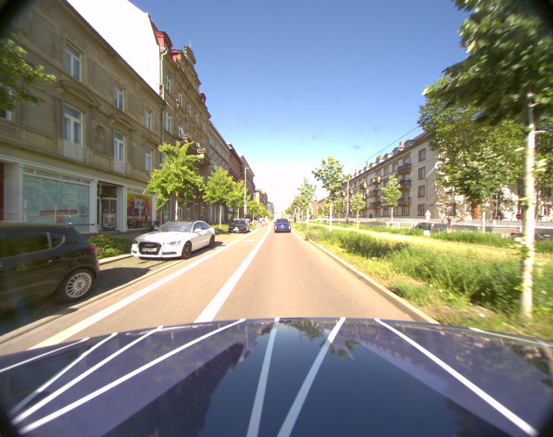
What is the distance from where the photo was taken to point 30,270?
2.95 m

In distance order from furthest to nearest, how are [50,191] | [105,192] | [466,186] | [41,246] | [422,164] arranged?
[422,164], [105,192], [466,186], [50,191], [41,246]

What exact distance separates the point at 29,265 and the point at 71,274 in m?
0.58

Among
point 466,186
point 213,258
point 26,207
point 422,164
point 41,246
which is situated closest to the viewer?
point 41,246

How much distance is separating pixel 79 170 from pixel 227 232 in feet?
40.3

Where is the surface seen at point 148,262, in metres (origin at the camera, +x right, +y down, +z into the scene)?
(-4.85, 1.55, 7.27)

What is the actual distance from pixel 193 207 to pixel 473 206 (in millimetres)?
35990

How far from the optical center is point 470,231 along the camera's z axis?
14.0 metres

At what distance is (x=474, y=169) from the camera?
38.9ft

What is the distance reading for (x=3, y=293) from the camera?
271 cm

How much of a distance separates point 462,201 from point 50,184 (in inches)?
1788

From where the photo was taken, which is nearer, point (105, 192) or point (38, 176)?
point (38, 176)

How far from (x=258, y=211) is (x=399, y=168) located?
39040mm

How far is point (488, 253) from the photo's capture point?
895 centimetres

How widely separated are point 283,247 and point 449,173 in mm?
28578

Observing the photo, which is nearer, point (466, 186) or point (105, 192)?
point (466, 186)

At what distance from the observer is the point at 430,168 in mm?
31682

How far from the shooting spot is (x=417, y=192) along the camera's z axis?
34645 mm

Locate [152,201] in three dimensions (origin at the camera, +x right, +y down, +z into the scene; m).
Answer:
(-11.32, -1.72, 17.49)

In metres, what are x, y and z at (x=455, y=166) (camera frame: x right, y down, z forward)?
(24.01, -7.28, 26.16)

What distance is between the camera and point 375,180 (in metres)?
49.5

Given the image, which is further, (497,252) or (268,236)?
(268,236)

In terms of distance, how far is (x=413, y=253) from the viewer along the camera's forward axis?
6409 mm
